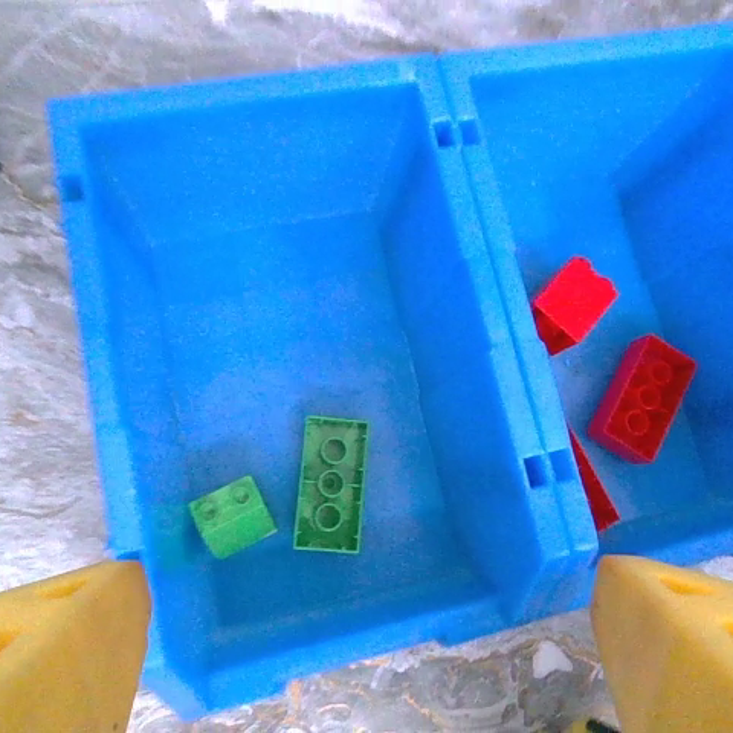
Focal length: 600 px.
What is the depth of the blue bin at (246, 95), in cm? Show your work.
Physical size ≈ 23.8 cm
Opposite edges: (443, 55), (511, 627)
Size in pixels = √((511 − 443)² + (627 − 55)²) = 576 px
Distance from the camera = focal length × physical size ÷ size in pixels = 600 × 23.8 ÷ 576 = 24.8 cm
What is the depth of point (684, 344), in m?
0.34
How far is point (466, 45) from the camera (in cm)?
38.2
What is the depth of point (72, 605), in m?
0.07
